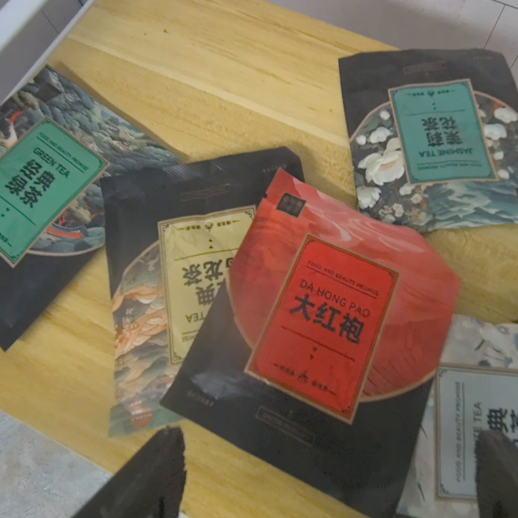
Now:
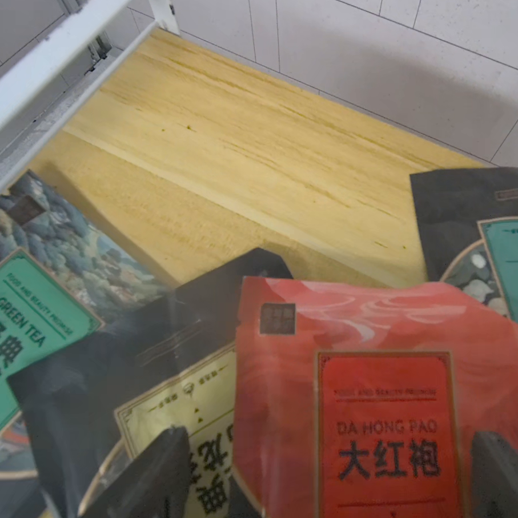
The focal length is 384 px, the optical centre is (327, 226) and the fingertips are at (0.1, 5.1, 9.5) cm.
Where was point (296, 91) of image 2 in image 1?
out of view
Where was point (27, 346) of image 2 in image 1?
[58, 177]
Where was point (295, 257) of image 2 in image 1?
[248, 120]
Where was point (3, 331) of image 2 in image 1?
[40, 168]
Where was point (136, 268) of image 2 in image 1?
[130, 129]
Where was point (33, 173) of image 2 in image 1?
[50, 67]
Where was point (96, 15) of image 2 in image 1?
out of view
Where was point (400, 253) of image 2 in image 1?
[327, 114]
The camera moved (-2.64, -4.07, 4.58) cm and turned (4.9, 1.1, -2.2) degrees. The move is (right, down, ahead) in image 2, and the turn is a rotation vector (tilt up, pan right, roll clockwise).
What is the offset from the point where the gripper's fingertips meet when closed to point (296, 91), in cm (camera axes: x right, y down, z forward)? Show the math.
Match in image 1: out of view, so can't triangulate
Depth by eye ≈ 15.7 cm
Right of the camera ≈ -1.3 cm
Down from the camera ≈ -5.2 cm
From the fingertips = (right, down, depth) − fingertips = (-1.3, -5.2, 15.7) − (0.1, 5.1, 9.5) = (-1.4, -10.3, 6.2) cm
Between the fingers? no
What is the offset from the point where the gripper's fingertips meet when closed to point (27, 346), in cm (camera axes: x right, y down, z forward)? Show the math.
Match in image 1: (58, 177)
Lens distortion: small, but non-square pixels can throw off triangulation
Depth by eye ≈ 10.7 cm
Right of the camera ≈ -8.4 cm
Down from the camera ≈ 3.1 cm
From the fingertips = (right, down, depth) − fingertips = (-8.4, 3.1, 10.7) − (0.1, 5.1, 9.5) = (-8.5, -2.0, 1.2) cm
Between the fingers? no
